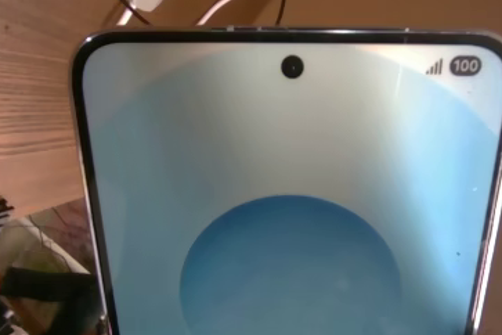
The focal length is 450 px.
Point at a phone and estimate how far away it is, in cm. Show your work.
Pixel: (296, 150)
Endpoints: (94, 244), (493, 244)
Size in the image = 493 - 94 = 399 px
Real size ≈ 7.0 cm
Depth = focal length · real size / size in the image = 450 · 7.0 / 399 = 7.9 cm
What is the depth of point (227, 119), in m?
0.07
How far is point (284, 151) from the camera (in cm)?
7.3
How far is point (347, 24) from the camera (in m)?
0.79
